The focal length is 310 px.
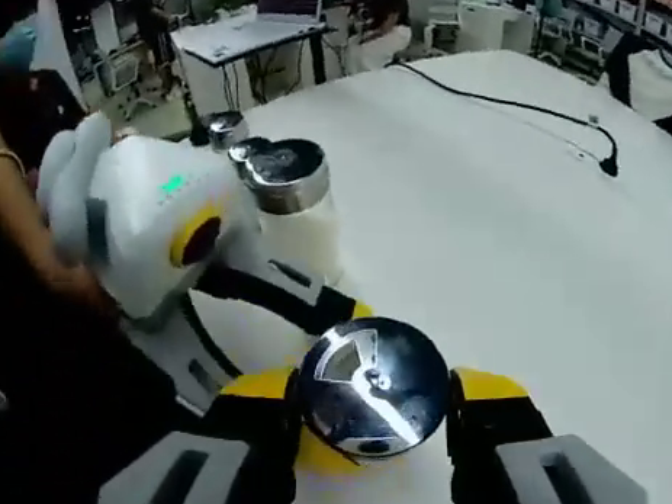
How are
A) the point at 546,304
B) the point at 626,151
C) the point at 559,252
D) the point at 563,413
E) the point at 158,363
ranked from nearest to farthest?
the point at 158,363 < the point at 563,413 < the point at 546,304 < the point at 559,252 < the point at 626,151

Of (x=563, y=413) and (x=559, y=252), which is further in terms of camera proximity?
(x=559, y=252)

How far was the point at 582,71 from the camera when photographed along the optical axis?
96.64 inches

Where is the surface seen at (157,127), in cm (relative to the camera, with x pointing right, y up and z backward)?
(-169.9, 111.0, -231.8)

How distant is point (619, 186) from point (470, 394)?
0.478m

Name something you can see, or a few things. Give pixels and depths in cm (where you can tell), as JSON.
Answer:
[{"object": "metal lid", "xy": [291, 192], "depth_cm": 17.6}, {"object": "black cable", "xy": [523, 105]}]

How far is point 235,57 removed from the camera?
1.562ft

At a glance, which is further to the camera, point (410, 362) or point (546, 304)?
point (546, 304)

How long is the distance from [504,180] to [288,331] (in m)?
0.310

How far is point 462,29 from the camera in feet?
7.664

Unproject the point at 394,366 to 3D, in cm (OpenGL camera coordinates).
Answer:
(1.9, -4.0, -9.8)

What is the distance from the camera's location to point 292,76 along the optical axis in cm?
189.8

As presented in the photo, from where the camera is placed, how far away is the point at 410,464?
0.168 meters

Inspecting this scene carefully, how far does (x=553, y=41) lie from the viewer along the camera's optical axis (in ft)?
8.711

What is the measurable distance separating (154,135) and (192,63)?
3.161ft

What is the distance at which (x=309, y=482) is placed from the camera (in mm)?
166

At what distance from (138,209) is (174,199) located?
0.013 m

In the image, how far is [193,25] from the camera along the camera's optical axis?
240.1 cm
